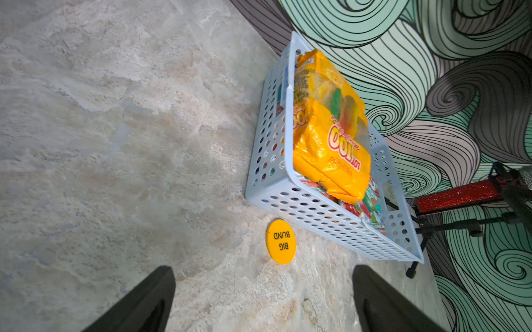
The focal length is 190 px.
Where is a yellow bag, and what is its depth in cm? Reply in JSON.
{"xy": [331, 136], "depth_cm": 21.3}
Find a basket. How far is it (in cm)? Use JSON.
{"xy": [276, 190], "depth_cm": 18.5}
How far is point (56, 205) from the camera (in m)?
0.122
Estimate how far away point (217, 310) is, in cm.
16.2
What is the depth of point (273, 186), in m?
0.177
